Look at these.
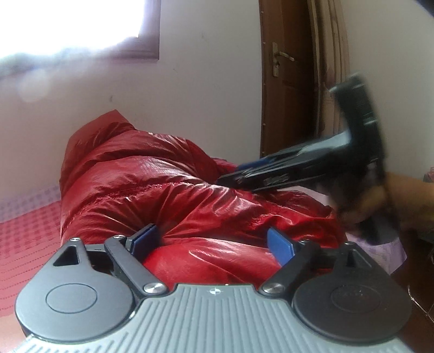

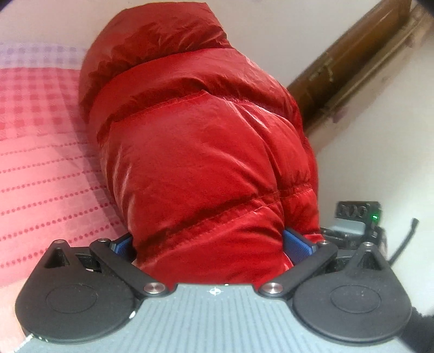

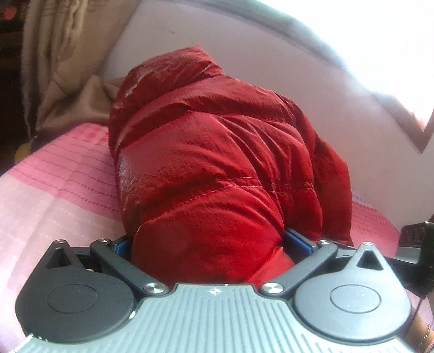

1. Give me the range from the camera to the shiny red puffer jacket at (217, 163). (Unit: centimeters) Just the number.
10.9
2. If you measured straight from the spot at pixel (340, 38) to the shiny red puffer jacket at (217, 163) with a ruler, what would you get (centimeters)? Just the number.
60.5
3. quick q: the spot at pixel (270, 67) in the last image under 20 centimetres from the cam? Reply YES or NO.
NO
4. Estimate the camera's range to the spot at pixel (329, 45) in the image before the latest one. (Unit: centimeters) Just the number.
65.1
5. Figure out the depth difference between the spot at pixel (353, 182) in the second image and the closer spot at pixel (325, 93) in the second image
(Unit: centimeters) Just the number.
28.9
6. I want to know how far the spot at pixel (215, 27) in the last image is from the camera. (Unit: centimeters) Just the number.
41.5
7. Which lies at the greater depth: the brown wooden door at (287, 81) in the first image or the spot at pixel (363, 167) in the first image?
brown wooden door at (287, 81) in the first image
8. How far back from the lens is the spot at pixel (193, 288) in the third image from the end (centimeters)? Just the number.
6.3
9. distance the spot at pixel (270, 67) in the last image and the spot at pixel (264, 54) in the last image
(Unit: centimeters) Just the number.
3.8
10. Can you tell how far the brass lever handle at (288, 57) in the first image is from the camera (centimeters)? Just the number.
86.8
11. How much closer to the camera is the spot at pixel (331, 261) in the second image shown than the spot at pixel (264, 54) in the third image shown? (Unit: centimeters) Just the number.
36.0
